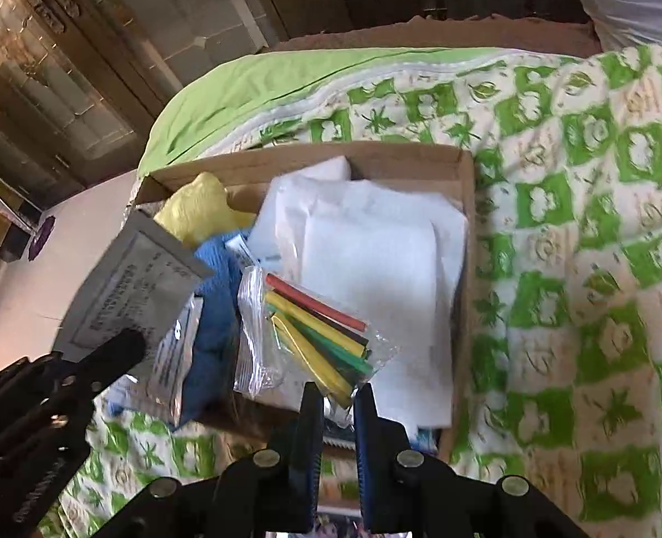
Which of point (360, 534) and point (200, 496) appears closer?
point (200, 496)

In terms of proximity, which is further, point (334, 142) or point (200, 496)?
point (334, 142)

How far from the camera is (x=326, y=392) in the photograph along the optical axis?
0.362ft

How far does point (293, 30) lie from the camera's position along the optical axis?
792 mm

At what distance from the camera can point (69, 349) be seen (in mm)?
129

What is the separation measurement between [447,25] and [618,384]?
0.497 metres

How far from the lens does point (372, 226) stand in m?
0.189

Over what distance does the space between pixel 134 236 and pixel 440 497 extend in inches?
5.94

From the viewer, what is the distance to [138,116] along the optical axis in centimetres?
111.4

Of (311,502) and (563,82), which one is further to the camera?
(563,82)

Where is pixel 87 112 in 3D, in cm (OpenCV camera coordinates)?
(-103.8, -70.3, 107.7)

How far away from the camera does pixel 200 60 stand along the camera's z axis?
35.96 inches

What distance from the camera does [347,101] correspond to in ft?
0.892

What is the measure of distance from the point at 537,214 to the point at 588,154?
0.059 m

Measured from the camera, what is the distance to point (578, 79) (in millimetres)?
155

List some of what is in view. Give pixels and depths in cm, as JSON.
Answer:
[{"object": "cardboard box", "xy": [466, 161], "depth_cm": 20.5}, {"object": "bed", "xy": [618, 262], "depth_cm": 14.0}]

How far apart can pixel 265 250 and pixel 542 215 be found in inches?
7.58

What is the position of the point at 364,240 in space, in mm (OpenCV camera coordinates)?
(18, -16, 187)
